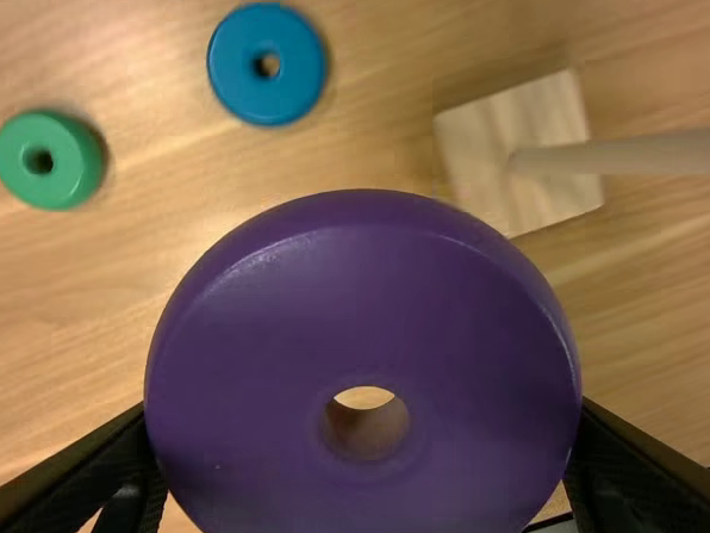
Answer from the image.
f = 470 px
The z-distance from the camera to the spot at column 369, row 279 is 6.7 centimeters.
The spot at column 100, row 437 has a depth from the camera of 7.2 centimeters.
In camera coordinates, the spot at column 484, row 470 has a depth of 7.9 centimeters.
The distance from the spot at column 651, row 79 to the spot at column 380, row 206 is 29.9 centimeters.
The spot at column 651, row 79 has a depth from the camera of 28.3 centimeters.
